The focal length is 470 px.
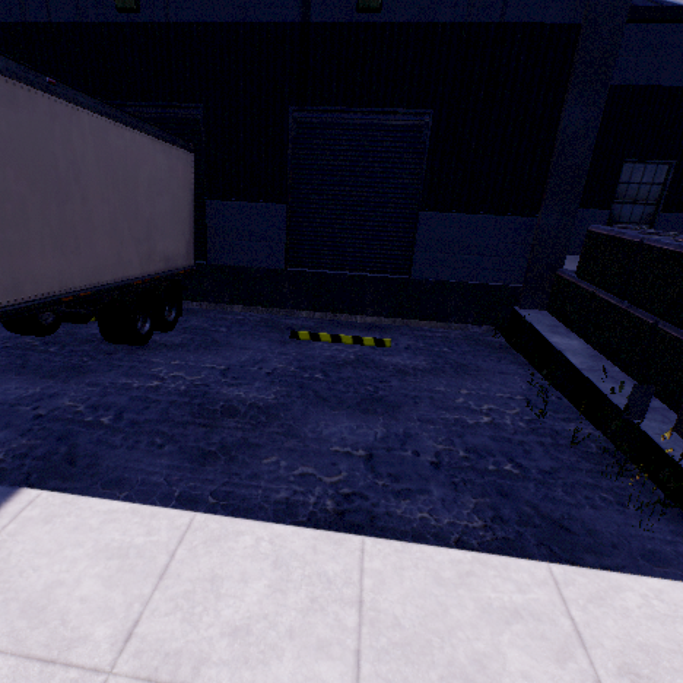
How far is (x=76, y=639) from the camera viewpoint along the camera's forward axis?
233 cm

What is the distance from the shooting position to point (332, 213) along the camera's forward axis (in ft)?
36.5

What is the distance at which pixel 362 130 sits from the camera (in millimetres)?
10532

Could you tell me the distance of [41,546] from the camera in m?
2.89

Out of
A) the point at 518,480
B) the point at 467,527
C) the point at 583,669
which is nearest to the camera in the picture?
the point at 583,669

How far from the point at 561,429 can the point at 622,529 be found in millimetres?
2241

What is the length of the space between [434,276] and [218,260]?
5.22 metres

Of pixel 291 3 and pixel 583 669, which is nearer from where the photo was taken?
pixel 583 669

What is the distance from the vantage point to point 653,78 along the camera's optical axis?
15.0 meters

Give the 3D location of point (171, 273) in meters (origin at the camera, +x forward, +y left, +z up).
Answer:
(9.74, 3.66, 1.42)

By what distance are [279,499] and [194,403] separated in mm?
2588

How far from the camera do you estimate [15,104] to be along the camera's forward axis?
514cm

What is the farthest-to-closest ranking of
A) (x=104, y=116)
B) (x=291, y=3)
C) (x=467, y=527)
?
1. (x=291, y=3)
2. (x=104, y=116)
3. (x=467, y=527)

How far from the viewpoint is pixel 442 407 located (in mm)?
7143

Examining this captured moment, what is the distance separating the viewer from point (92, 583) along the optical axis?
2.67 m

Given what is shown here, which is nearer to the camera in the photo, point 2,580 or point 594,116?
point 2,580

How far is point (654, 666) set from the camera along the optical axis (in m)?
2.62

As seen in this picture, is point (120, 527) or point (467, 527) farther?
point (467, 527)

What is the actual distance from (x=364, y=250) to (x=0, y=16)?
9.54 metres

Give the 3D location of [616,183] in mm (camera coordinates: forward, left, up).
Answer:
(15935, -8566, 4925)

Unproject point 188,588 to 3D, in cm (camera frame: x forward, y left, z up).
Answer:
(272, 94, -153)

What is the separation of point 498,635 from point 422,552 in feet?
2.24

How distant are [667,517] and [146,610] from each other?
494 centimetres
